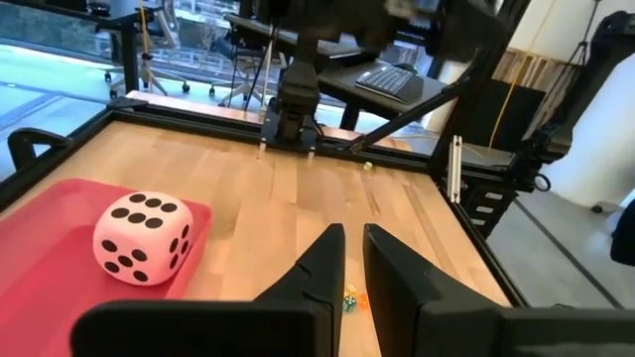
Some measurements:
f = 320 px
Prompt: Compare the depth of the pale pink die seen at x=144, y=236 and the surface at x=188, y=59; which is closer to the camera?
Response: The pale pink die seen at x=144, y=236

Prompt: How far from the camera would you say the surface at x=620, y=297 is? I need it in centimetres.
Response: About 207.3 cm

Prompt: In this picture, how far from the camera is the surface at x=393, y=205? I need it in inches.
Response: About 25.2 in

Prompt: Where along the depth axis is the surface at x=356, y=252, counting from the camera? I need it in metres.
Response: About 0.502 m

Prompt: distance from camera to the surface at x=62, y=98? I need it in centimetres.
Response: About 226.0 cm

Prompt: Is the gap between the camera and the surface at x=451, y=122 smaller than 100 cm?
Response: Yep

